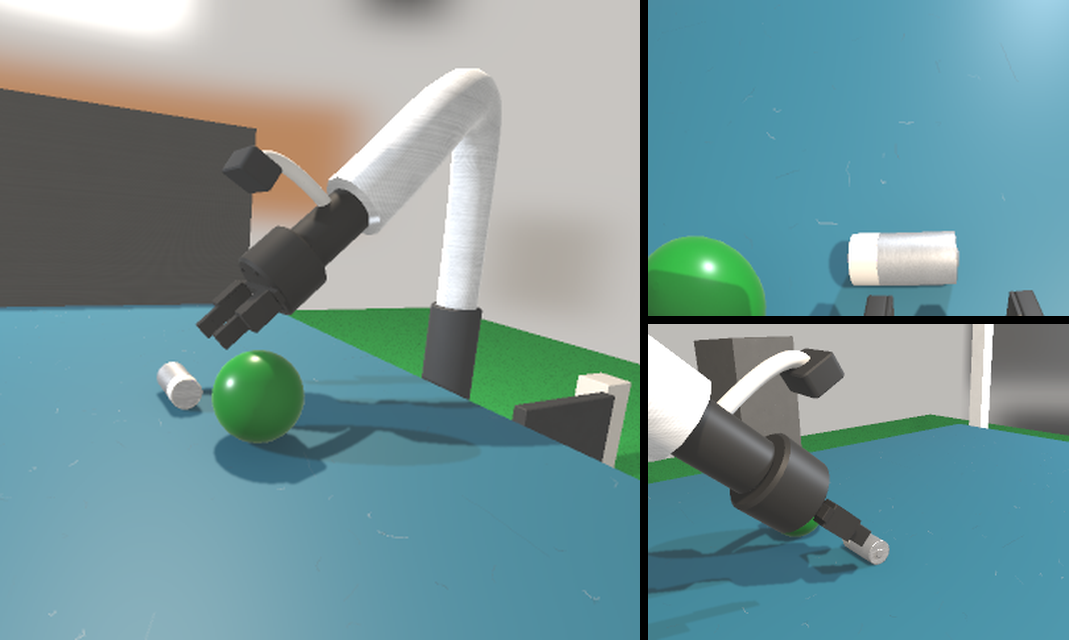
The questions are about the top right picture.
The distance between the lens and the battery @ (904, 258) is 161 millimeters.
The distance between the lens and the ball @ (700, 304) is 132 millimeters.
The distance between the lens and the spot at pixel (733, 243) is 212 millimeters.
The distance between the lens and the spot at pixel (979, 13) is 287 millimeters.
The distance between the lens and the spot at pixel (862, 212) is 206 millimeters.
